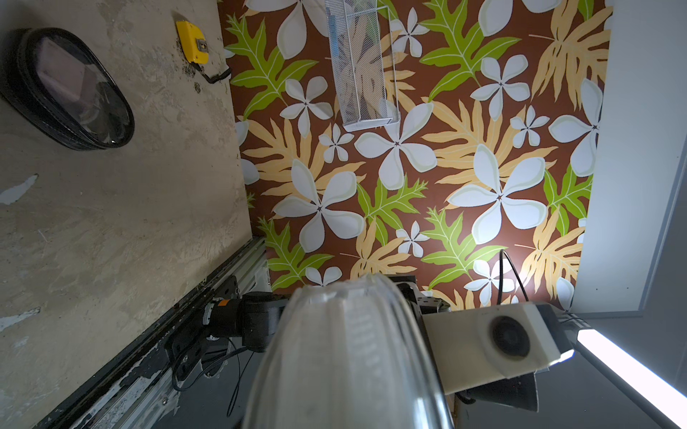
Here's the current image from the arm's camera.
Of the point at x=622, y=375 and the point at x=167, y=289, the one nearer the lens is the point at x=167, y=289.
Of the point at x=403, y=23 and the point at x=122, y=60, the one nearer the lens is the point at x=122, y=60.
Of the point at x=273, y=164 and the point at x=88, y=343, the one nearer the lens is the point at x=88, y=343.
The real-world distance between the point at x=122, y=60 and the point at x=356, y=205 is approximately 0.532 meters.
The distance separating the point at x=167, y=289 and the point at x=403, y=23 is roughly 0.728 meters.
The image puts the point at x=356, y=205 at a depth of 0.698 meters.
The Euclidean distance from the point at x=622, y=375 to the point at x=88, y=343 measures 0.958 meters.
